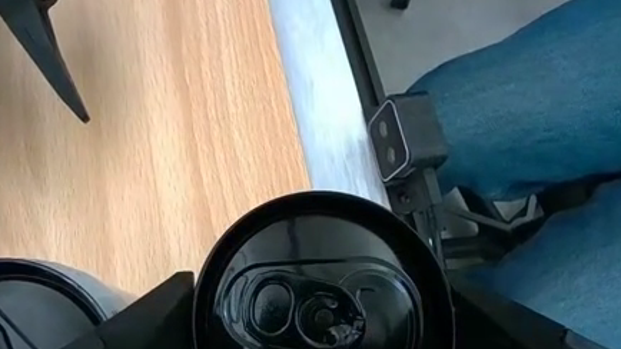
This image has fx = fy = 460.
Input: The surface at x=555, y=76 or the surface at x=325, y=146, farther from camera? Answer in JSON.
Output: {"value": "surface at x=555, y=76"}
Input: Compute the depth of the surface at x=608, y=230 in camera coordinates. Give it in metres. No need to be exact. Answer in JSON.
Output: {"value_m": 0.44}
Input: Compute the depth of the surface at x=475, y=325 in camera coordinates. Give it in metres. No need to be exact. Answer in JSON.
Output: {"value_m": 0.08}
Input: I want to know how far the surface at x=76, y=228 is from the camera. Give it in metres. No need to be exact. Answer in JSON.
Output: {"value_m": 0.24}
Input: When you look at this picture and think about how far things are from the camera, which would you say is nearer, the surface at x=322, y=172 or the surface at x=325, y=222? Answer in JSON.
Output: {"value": "surface at x=325, y=222"}
